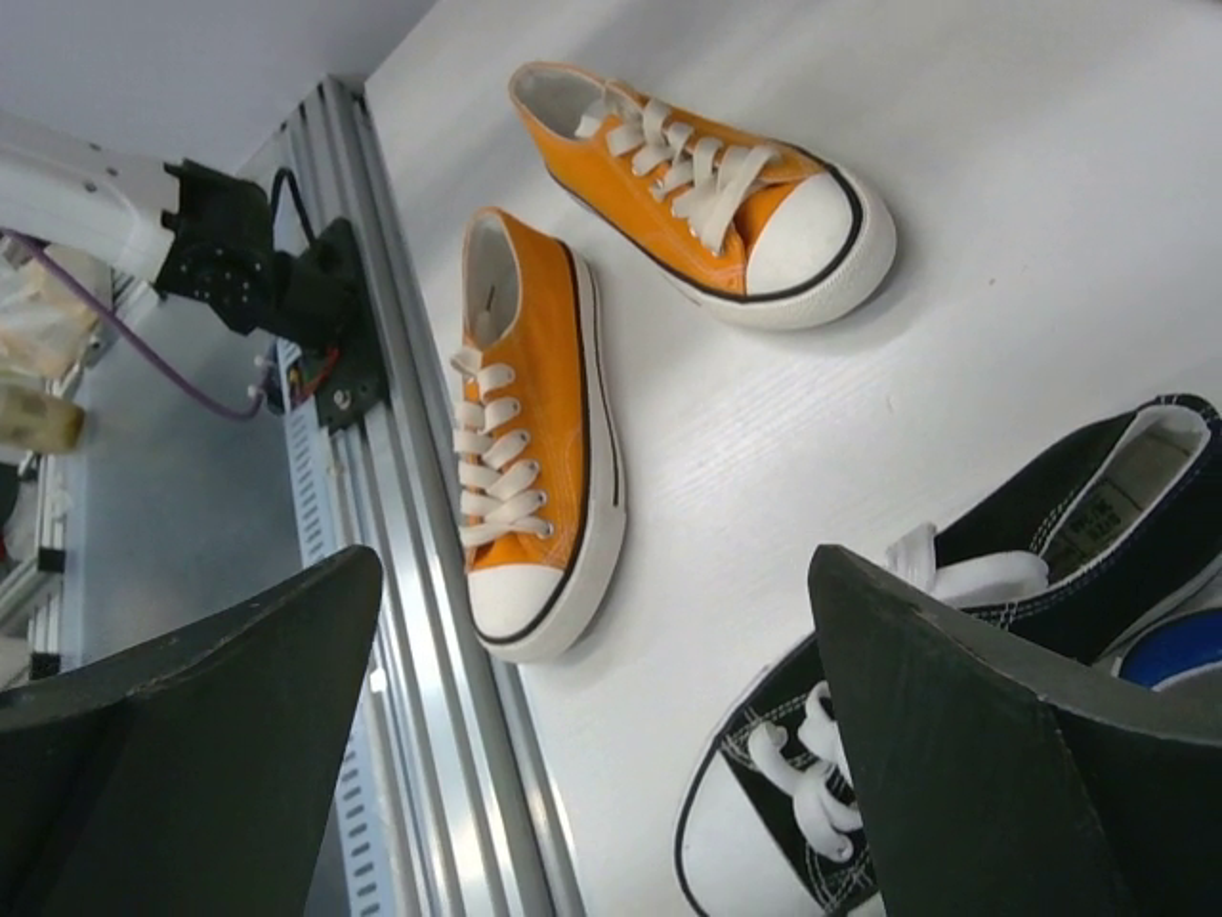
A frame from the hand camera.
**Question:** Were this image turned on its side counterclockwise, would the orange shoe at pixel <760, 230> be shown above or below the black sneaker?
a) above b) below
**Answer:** b) below

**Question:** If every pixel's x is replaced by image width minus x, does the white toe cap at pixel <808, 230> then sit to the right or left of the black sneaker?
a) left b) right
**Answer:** b) right

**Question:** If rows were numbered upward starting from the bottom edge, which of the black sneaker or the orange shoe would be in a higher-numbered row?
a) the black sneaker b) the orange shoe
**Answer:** b) the orange shoe

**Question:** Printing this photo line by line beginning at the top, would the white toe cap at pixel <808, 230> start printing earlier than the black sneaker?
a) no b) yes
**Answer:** b) yes

